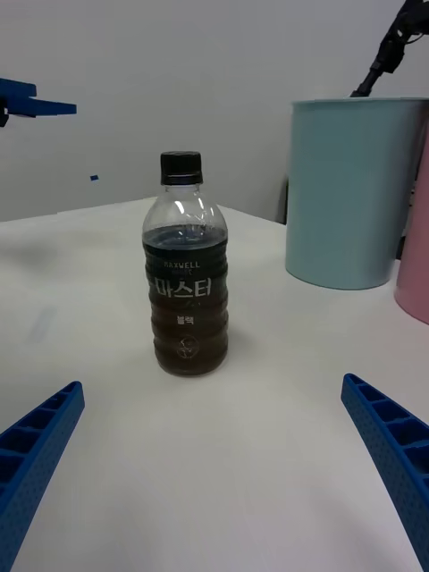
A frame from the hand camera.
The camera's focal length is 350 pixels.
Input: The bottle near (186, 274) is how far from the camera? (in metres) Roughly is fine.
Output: The depth is 0.26 m.
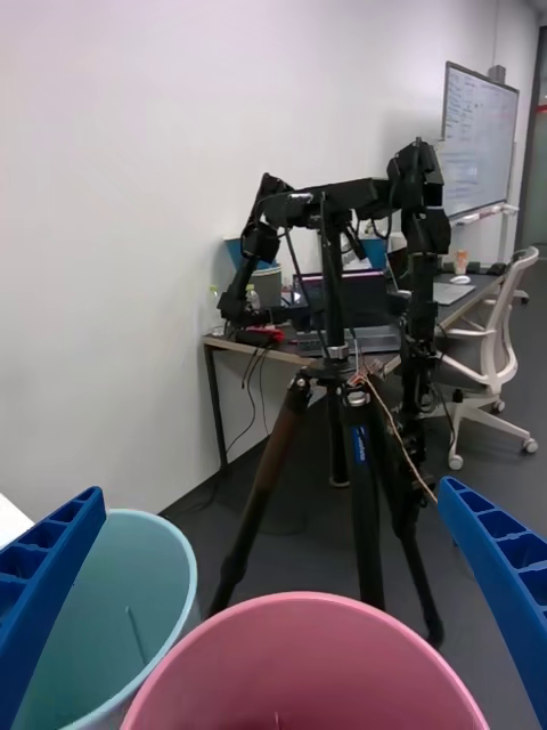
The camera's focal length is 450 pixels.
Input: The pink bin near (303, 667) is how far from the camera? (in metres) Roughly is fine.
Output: The depth is 0.27 m.
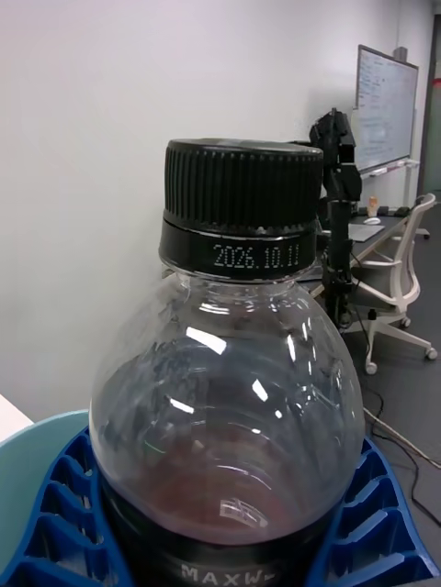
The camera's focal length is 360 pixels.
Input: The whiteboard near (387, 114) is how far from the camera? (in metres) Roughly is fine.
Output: The depth is 3.25 m.
